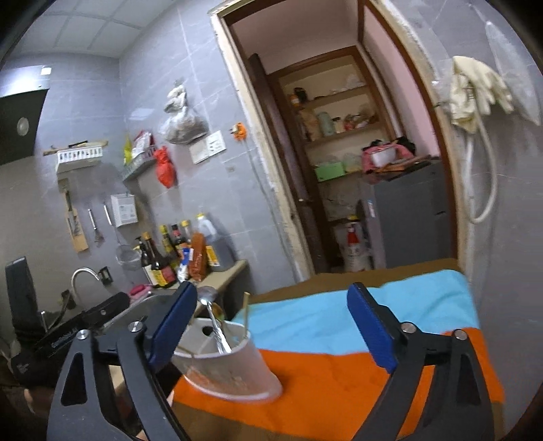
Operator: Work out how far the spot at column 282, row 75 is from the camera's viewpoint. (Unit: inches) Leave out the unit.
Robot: 64.9
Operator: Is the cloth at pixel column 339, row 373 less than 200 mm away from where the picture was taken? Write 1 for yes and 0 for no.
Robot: 0
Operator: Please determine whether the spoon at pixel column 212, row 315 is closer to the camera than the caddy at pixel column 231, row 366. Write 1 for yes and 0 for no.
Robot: 0
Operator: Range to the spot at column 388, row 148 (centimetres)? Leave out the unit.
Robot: 112.3
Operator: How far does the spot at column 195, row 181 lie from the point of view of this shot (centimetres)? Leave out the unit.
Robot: 86.8
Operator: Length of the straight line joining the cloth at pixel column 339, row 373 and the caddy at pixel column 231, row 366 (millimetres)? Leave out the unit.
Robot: 161
